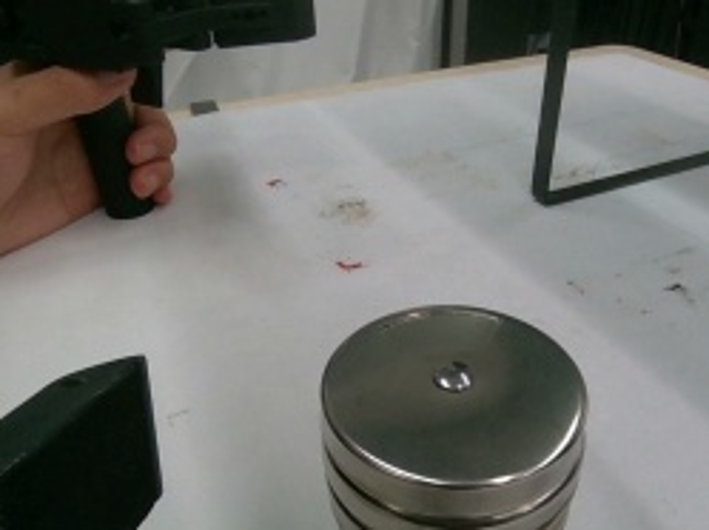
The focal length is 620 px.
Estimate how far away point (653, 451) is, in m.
0.185
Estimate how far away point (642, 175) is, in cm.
33.7
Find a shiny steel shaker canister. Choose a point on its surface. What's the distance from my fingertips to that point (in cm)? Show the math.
Where the fingertips would meet: at (444, 376), depth ≈ 11.2 cm
Shiny steel shaker canister: at (451, 388), depth ≈ 9.3 cm
Ahead = object depth - fingertip depth = 9.3 - 11.2 = -1.9 cm
Right of the fingertips ≈ 0.0 cm
Down from the fingertips ≈ 0.1 cm
Distance = sqrt(ahead^2 + right^2 + down^2) = sqrt((-1.9)^2 + 0.0^2 + 0.1^2) = 1.9 cm
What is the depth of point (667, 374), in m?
0.211
